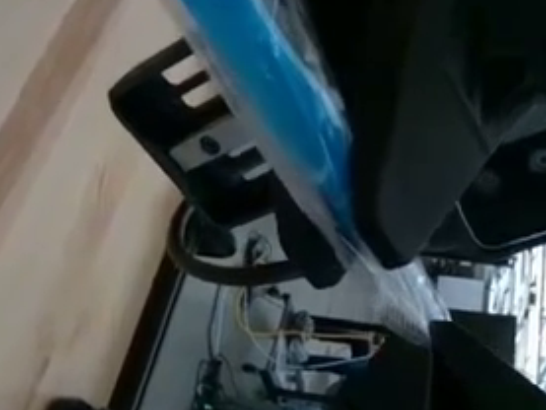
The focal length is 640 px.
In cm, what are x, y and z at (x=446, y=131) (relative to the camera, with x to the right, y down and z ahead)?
(3.0, -1.3, 10.9)

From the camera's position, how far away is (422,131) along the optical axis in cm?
10.5

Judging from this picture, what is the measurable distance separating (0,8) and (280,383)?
11.567 feet

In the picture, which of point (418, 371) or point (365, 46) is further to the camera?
point (365, 46)

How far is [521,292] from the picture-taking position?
442.1 cm

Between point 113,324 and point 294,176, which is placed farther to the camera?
point 113,324

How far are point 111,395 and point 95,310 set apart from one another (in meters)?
0.08

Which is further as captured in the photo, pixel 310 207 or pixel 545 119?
pixel 545 119

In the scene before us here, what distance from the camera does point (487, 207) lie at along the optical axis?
0.20 meters

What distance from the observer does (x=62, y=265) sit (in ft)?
1.44

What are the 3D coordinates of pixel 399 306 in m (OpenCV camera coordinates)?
(0.020, 0.016, 0.098)

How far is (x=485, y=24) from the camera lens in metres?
0.13

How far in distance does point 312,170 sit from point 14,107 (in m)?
0.32

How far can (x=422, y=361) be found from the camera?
0.09 meters

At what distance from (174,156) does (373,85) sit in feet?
0.35

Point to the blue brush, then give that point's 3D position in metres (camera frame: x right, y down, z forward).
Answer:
(229, 16), at (-0.005, -0.024, 0.086)

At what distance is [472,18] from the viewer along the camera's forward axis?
128mm

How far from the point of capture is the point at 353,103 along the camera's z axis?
106 mm
